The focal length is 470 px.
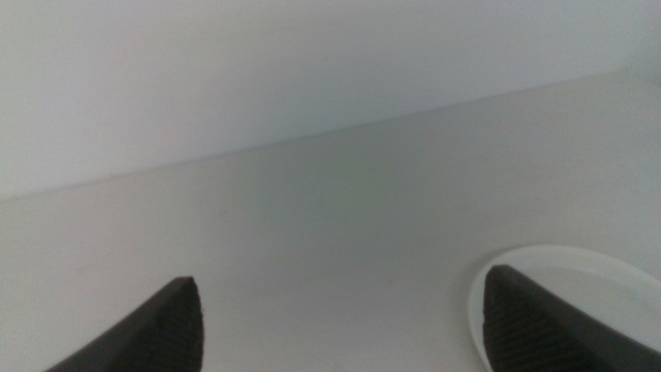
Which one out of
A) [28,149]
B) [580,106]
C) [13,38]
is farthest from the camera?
[580,106]

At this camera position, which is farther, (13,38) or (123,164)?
(123,164)

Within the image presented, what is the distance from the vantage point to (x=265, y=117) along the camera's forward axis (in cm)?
63.5

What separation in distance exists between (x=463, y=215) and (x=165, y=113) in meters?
0.384

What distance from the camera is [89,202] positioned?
586 millimetres

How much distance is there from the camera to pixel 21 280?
480 mm

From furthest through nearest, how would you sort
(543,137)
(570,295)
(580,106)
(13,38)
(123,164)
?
(580,106) → (543,137) → (123,164) → (13,38) → (570,295)

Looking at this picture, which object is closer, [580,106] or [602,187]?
[602,187]

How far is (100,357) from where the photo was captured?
82 millimetres

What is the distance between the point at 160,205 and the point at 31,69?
0.657 feet

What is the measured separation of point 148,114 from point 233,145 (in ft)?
0.383

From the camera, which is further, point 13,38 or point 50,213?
point 50,213

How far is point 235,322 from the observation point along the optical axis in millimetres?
431

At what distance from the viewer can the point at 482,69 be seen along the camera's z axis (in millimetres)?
718

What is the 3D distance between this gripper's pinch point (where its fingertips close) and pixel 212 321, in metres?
0.346

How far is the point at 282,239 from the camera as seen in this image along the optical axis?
1.710 ft

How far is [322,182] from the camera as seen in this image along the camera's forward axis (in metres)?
0.606

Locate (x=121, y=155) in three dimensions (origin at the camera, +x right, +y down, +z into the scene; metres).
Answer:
(-0.265, -0.038, 0.597)

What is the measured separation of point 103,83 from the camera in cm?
54.1

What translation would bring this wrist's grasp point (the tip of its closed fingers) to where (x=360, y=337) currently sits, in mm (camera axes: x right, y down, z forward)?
(24, 103, 296)

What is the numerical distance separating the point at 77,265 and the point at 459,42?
1.855ft

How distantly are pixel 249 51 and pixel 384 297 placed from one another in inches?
13.21

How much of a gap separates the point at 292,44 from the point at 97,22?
22.0 cm

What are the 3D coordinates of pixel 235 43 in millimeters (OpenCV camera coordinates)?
(-113, -171, 565)

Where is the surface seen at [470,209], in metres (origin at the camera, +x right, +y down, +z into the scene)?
(0.168, 0.028, 0.559)

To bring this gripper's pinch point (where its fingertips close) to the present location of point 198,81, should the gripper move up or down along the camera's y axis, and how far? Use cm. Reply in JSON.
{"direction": "up", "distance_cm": 16.0}

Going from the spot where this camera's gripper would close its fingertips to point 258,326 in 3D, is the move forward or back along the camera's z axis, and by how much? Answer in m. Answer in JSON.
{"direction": "forward", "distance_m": 0.309}
